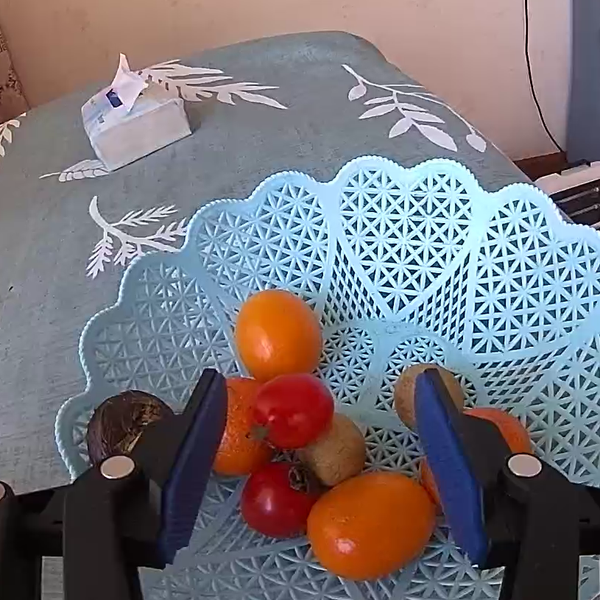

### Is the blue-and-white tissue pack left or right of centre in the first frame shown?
Left.

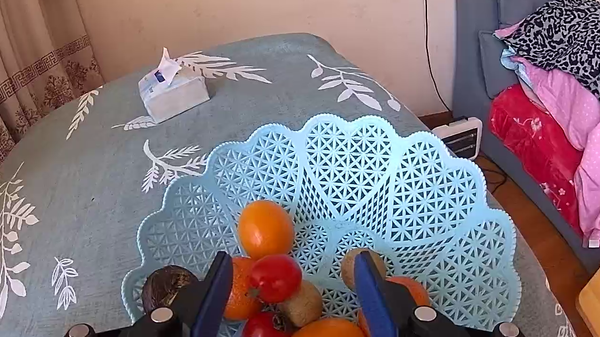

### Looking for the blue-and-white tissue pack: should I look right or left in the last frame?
Left.

